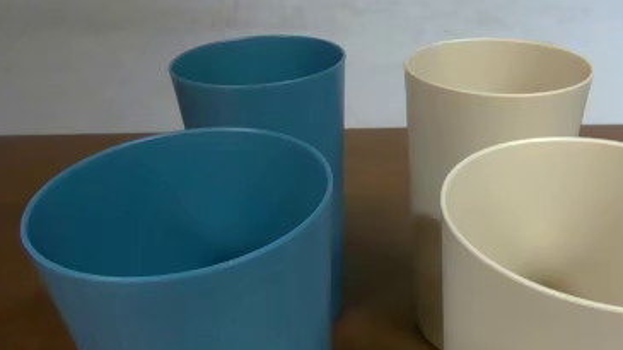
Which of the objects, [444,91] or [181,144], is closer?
[181,144]

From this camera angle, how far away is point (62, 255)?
0.17 metres

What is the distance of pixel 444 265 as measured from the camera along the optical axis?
152 millimetres

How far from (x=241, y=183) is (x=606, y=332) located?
135mm

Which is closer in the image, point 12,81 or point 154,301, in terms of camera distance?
point 154,301

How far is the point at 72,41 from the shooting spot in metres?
0.63

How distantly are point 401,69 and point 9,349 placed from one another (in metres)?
0.43

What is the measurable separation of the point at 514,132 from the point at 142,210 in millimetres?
150

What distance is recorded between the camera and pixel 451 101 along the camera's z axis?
0.767 ft

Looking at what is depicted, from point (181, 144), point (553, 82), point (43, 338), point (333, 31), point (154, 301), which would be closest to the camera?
point (154, 301)

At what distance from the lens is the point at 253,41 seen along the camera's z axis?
32.7cm

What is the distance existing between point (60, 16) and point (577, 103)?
1.815 ft

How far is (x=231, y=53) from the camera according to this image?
323 mm

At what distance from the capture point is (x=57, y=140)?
0.66 meters

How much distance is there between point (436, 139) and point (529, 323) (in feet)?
0.46

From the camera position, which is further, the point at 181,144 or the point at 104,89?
the point at 104,89

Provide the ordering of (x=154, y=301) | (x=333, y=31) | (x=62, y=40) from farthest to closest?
(x=62, y=40) > (x=333, y=31) > (x=154, y=301)

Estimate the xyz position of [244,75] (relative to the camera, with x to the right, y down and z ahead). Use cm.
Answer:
(-3.7, -5.6, 32.6)

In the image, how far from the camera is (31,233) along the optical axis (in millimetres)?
154

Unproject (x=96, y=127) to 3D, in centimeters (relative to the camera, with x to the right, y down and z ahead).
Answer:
(-24.4, -5.4, 67.3)

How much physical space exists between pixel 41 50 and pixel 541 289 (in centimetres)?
64.1

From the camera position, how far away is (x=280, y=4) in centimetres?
57.9

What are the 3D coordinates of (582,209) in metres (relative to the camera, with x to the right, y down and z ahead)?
(0.097, 0.012, 0.188)
